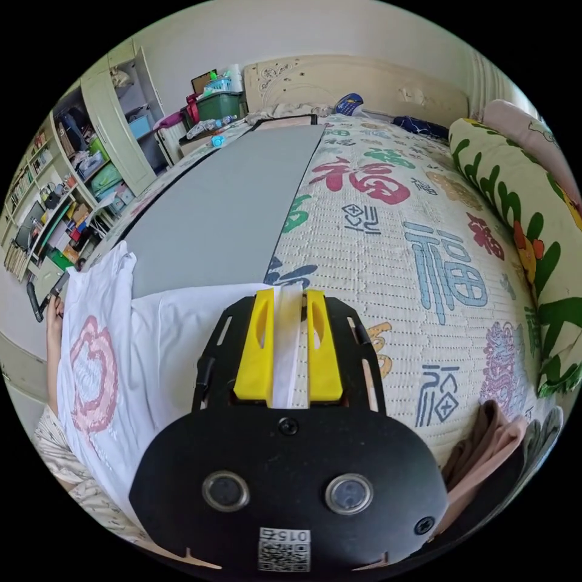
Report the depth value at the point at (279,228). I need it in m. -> About 0.297 m.
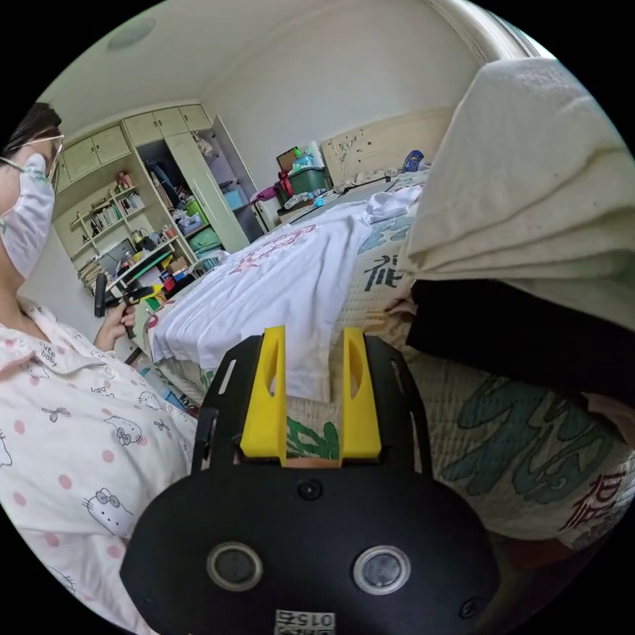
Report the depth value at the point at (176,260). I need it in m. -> About 2.786 m.
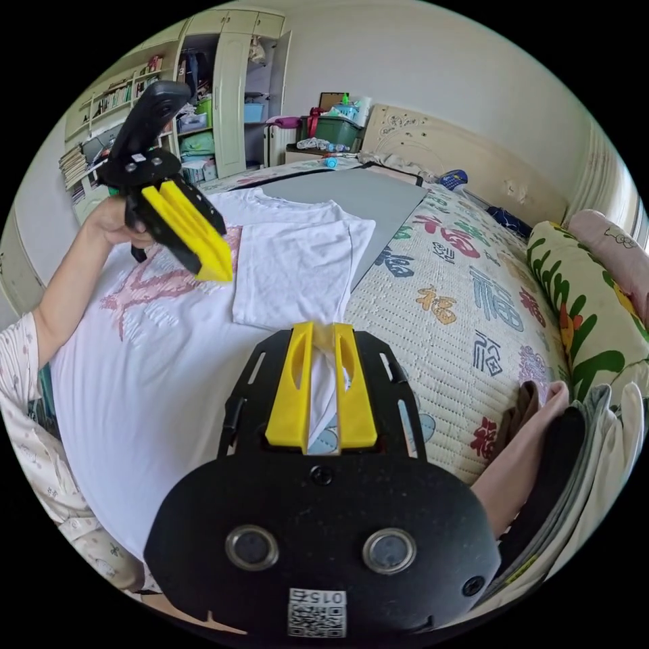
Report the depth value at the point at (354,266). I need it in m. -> About 0.330 m.
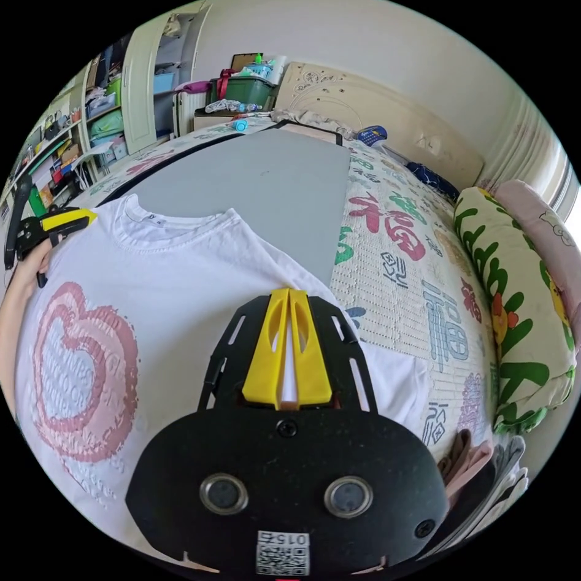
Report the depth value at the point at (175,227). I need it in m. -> About 0.268 m.
